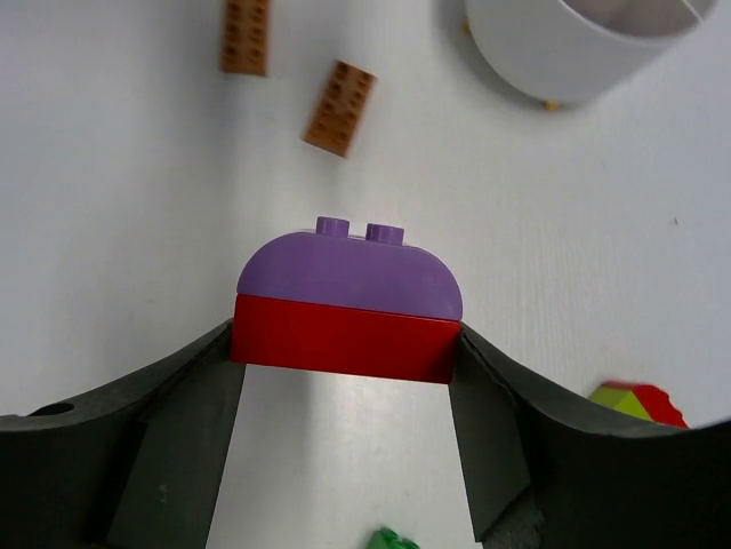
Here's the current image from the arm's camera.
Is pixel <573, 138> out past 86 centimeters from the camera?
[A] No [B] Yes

[A] No

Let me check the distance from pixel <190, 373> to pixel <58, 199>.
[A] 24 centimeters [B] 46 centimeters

[A] 24 centimeters

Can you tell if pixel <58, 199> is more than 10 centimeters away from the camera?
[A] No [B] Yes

[B] Yes

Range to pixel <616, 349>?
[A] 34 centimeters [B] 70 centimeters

[A] 34 centimeters

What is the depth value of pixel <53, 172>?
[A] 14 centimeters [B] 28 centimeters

[B] 28 centimeters

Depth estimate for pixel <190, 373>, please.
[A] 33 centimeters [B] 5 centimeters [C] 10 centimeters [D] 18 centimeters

[C] 10 centimeters

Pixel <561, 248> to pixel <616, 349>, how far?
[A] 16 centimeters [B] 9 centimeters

[B] 9 centimeters

